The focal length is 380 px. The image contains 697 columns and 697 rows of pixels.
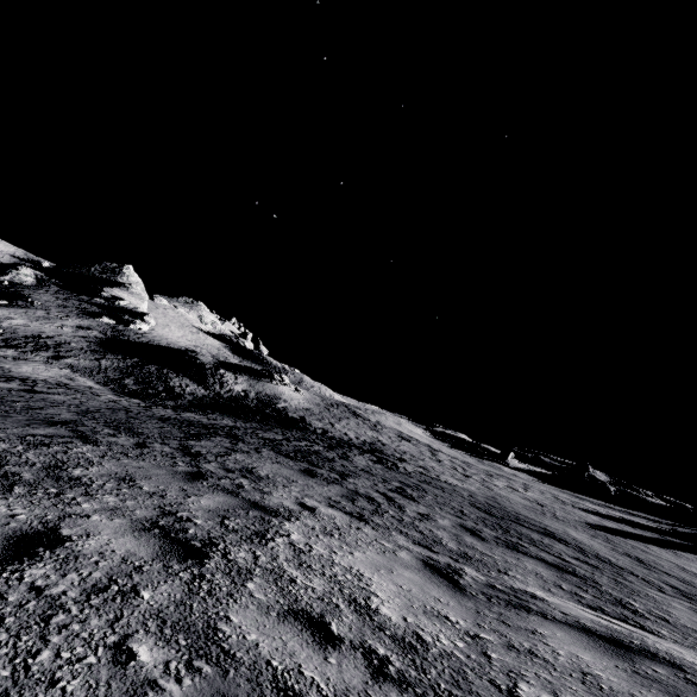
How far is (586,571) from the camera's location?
7497 millimetres

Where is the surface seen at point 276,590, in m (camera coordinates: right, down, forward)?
(-0.53, 1.77, 2.71)

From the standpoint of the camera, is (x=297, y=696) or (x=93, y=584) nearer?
(x=297, y=696)

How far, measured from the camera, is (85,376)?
26377 millimetres

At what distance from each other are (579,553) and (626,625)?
5.35m

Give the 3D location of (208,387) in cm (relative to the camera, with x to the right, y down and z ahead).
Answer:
(-1301, 374, 3497)

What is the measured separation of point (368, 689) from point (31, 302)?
59.9 meters

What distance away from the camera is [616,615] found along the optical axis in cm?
526

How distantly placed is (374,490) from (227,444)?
471cm

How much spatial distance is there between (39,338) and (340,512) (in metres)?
37.3

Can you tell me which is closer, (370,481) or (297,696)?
(297,696)

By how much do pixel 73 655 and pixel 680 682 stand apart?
4154 mm

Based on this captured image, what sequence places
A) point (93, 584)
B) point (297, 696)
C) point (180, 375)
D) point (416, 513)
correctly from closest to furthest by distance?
point (297, 696)
point (93, 584)
point (416, 513)
point (180, 375)

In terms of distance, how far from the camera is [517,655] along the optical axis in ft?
9.18

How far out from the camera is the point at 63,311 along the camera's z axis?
48644mm

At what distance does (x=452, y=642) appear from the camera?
2.76 m

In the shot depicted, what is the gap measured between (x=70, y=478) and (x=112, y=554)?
2316mm

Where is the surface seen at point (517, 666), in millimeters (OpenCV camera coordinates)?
(1176, 2223, 2617)

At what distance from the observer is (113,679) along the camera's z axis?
1.51 m

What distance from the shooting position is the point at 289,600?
103 inches

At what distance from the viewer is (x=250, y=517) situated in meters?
4.57

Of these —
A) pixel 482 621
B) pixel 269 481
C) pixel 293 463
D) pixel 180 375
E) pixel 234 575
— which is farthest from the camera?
pixel 180 375

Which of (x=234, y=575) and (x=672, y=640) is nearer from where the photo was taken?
(x=234, y=575)
